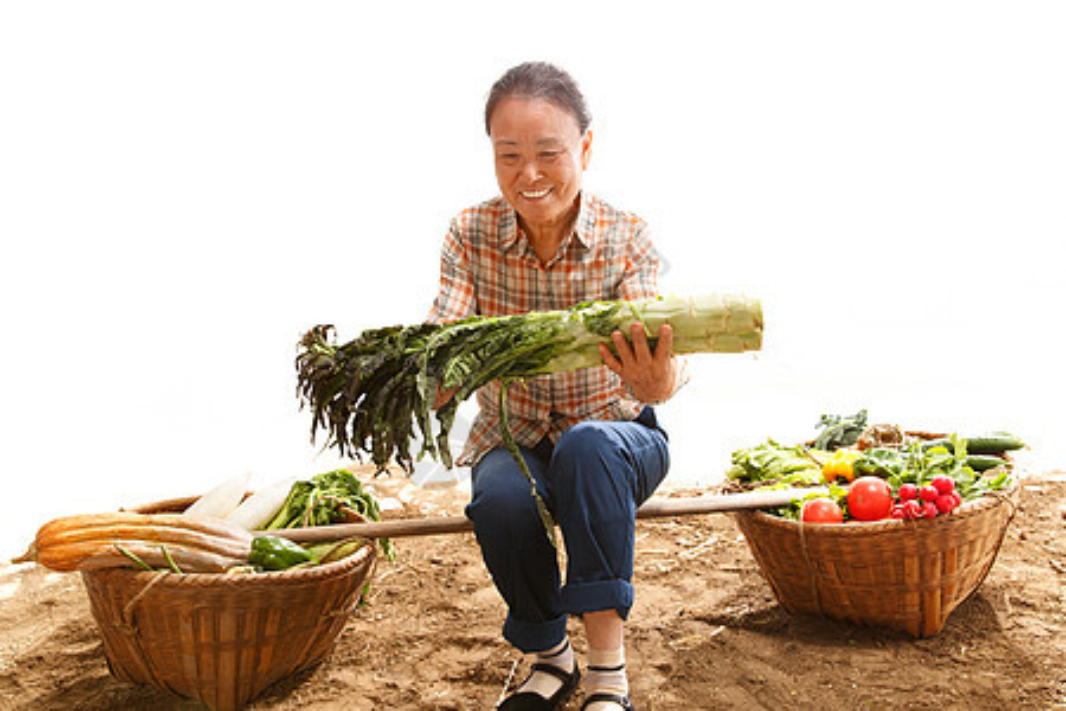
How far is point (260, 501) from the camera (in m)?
3.62
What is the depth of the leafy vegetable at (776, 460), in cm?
390.8
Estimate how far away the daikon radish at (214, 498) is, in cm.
369.1
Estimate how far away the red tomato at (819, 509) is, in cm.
329.7
